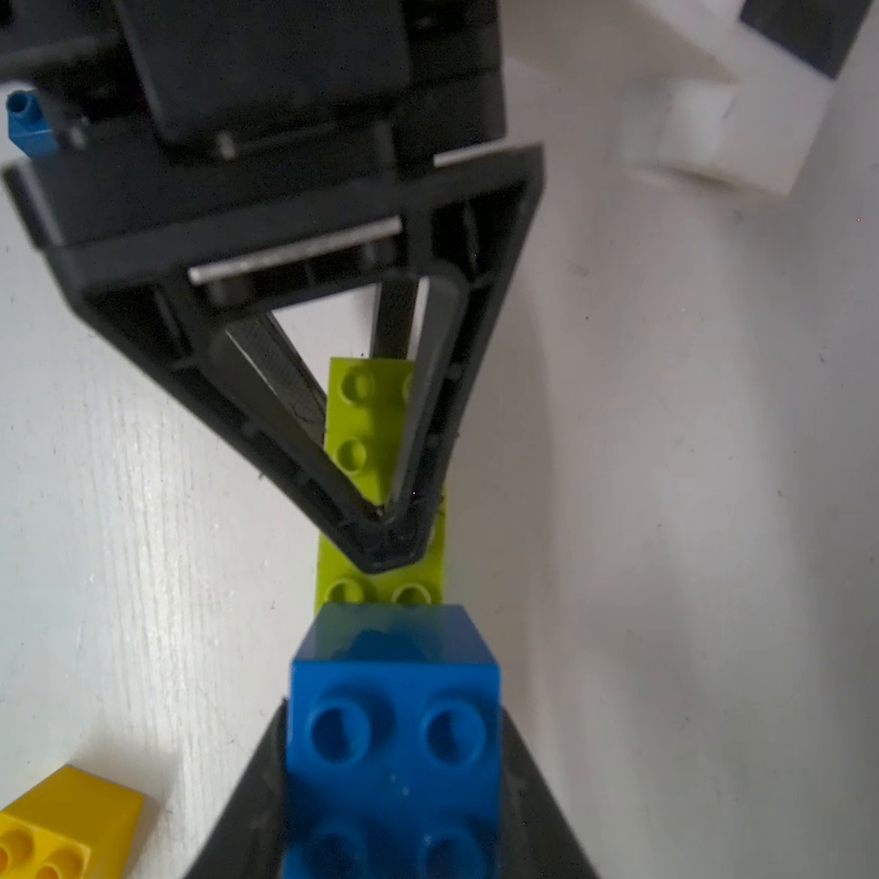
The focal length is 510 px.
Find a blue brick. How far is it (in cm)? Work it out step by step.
Position in the image: (392, 736)
Opposite edges: (286, 751), (499, 755)
Apparent span = sqrt((499 - 286)^2 + (755 - 751)^2) = 213 px
True span: about 3.1 cm
Distance = focal length * true span / apparent span = 510 * 3.1 / 213 = 7.4 cm
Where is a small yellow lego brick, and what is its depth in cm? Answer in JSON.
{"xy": [62, 835], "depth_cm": 15.2}
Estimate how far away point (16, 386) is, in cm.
19.4
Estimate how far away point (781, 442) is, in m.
0.180
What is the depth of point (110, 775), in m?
0.177
